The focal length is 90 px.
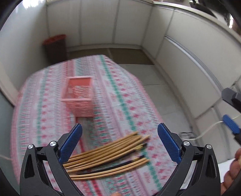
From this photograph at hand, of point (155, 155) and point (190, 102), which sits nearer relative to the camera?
point (155, 155)

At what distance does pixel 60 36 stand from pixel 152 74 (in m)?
1.099

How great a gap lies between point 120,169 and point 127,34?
1263 millimetres

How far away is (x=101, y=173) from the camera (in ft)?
0.578

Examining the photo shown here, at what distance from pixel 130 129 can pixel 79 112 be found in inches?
6.11

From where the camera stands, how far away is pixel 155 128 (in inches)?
10.93

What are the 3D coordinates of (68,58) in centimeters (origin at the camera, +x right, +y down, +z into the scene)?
(-60.8, -46.3, 87.9)

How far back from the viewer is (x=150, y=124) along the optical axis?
0.935ft

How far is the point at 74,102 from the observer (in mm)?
198

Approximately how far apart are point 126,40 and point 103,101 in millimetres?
1070

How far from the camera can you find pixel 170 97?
74.6 cm

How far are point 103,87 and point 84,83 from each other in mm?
113

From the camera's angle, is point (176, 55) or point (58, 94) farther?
point (176, 55)

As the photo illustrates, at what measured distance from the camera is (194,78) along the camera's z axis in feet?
1.676

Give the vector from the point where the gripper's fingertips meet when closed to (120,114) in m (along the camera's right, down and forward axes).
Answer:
(-0.001, 0.017, 0.162)

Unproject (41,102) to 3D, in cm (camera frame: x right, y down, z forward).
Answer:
(-31.1, 1.6, 26.2)

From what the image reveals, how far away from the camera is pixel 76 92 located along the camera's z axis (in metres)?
0.251

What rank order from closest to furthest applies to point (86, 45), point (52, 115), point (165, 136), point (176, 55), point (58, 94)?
1. point (165, 136)
2. point (52, 115)
3. point (58, 94)
4. point (176, 55)
5. point (86, 45)

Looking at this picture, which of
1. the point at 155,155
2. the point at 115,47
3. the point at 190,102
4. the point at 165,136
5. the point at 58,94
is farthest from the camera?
the point at 115,47

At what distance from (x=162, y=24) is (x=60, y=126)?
44.03 inches

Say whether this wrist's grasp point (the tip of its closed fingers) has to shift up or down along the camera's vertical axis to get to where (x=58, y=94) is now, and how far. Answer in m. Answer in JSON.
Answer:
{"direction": "up", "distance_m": 0.049}

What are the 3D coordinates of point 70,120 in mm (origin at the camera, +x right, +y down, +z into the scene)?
(-157, 67, 254)

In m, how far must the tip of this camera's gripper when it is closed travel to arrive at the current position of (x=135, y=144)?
0.146

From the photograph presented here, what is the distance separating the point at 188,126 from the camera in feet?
1.922

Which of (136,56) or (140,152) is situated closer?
(140,152)

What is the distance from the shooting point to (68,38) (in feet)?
2.624

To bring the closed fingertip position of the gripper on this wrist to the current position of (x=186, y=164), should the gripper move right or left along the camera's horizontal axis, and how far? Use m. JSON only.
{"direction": "right", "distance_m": 0.045}
